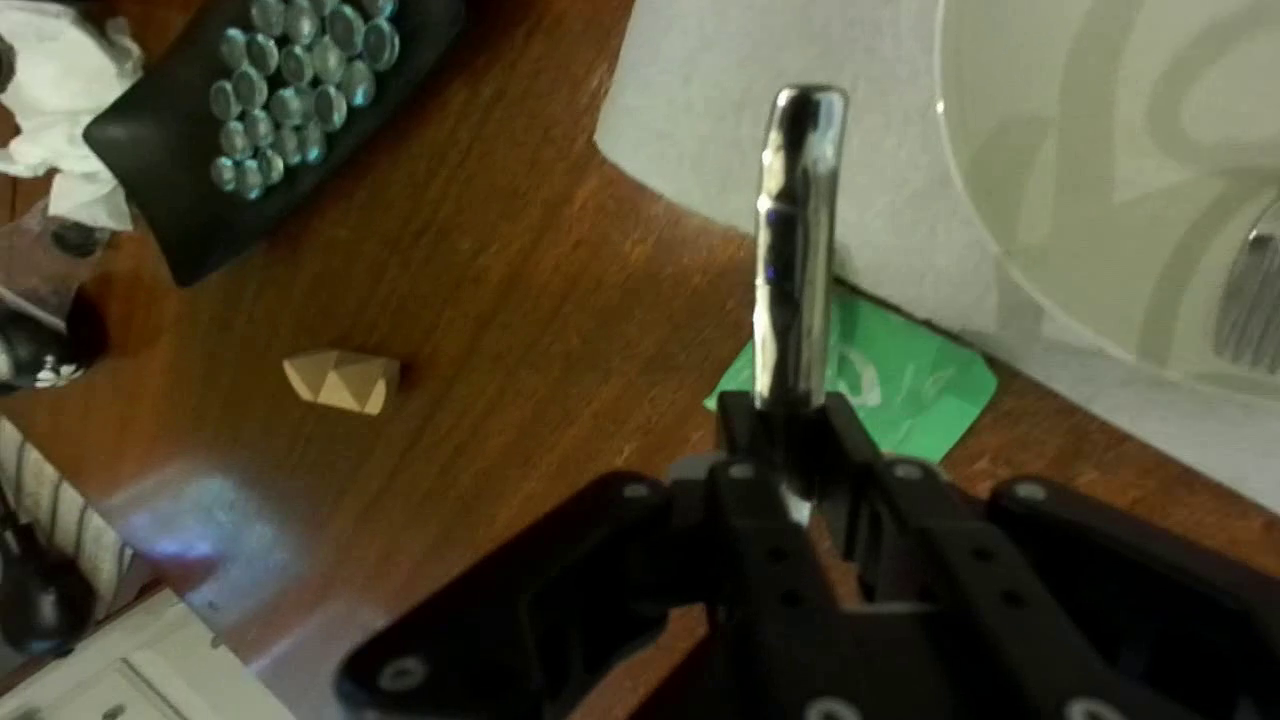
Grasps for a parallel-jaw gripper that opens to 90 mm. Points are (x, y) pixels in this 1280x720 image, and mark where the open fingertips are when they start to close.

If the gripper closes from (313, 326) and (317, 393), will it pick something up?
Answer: Yes

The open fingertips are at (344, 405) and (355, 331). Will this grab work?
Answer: Yes

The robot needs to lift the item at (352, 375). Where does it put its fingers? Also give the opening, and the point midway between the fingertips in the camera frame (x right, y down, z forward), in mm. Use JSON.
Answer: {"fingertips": [[293, 345], [409, 393]], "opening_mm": 84, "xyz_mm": [-164, 3, 407]}

